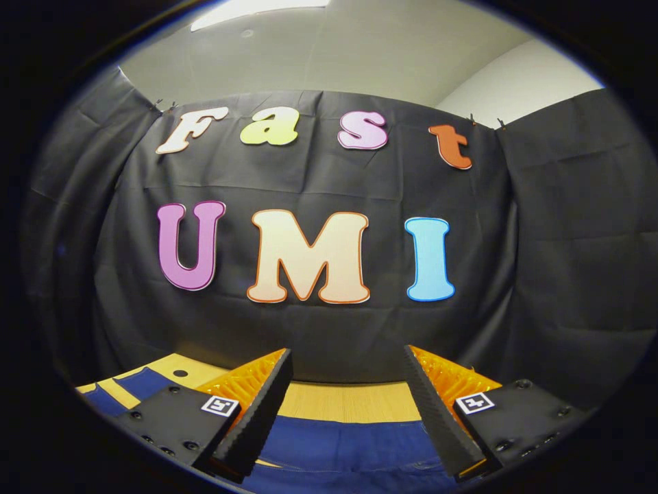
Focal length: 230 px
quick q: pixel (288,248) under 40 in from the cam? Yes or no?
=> yes
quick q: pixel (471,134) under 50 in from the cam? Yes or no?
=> yes
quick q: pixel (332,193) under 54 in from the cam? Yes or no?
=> yes
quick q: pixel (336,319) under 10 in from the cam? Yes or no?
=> no
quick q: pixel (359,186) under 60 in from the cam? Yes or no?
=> yes
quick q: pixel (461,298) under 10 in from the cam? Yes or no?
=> no
